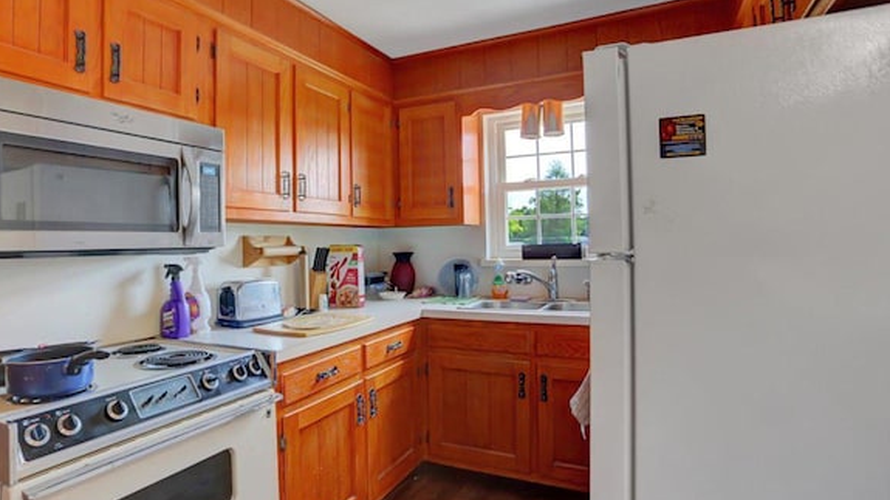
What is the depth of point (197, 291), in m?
2.02
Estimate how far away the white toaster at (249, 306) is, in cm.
216.0
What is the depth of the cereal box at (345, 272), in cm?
273.8
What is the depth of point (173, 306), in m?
1.92
